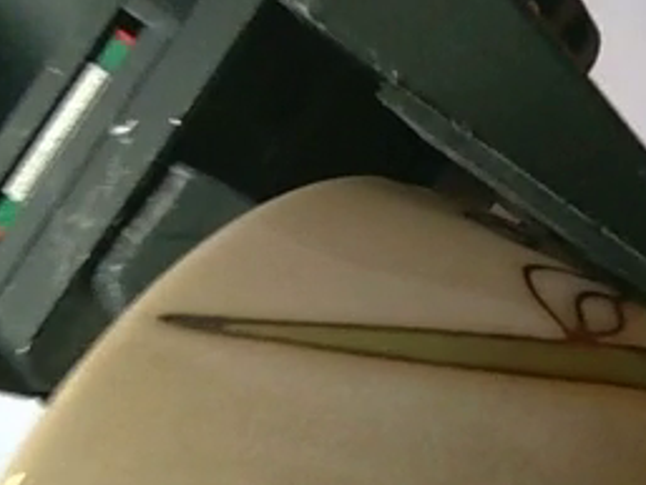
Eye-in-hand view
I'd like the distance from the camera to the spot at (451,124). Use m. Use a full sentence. The distance between the camera and the spot at (451,124) comes out to 0.099 meters.
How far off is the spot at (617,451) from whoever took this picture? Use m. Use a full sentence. The z-distance from the camera to the spot at (617,451) is 0.080 meters.
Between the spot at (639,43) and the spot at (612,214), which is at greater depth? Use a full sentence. Of the spot at (639,43) and the spot at (612,214), the more distant from the viewpoint is the spot at (639,43).
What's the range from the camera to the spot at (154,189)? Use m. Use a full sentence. From the lens, the spot at (154,189) is about 0.112 meters away.
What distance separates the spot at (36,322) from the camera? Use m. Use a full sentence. From the viewpoint of this photo, the spot at (36,322) is 0.113 meters away.
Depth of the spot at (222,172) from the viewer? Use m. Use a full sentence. From where the picture was taken, the spot at (222,172) is about 0.116 meters away.
